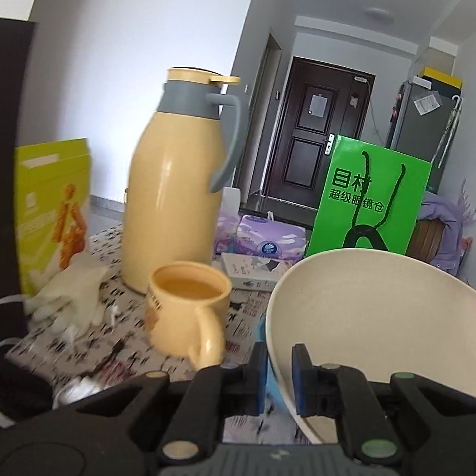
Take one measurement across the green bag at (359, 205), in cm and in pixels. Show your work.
Real size ≈ 17.1 cm
Endpoints: (322, 195), (416, 220)
Size in pixels = √((416 - 322)² + (220 - 195)²) = 97 px
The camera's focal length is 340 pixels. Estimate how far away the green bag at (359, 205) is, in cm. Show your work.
Distance from the camera = focal length · real size / size in pixels = 340 · 17.1 / 97 = 59.9 cm
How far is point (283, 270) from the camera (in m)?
0.59
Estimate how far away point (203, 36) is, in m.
2.32
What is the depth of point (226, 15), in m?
2.24
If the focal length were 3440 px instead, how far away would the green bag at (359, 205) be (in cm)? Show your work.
Distance from the camera = focal length · real size / size in pixels = 3440 · 17.1 / 97 = 606.4 cm
